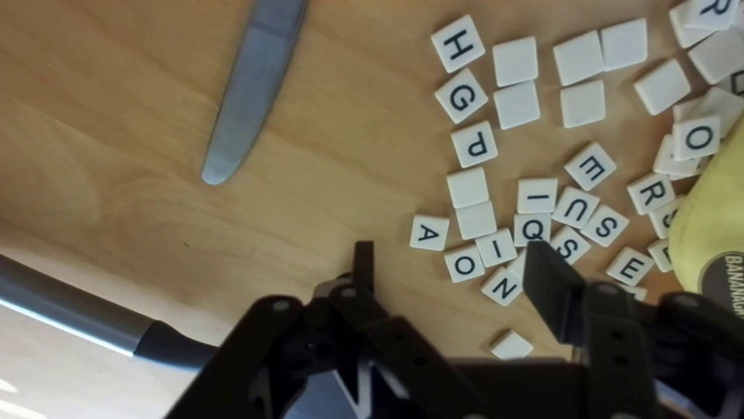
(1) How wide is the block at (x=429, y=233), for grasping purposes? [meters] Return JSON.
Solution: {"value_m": 0.019}
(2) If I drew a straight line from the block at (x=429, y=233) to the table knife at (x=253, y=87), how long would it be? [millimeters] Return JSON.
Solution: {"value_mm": 114}
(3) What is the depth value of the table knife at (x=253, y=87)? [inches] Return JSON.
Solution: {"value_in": 7.9}
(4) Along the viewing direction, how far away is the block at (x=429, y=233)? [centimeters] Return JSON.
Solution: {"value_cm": 22.6}
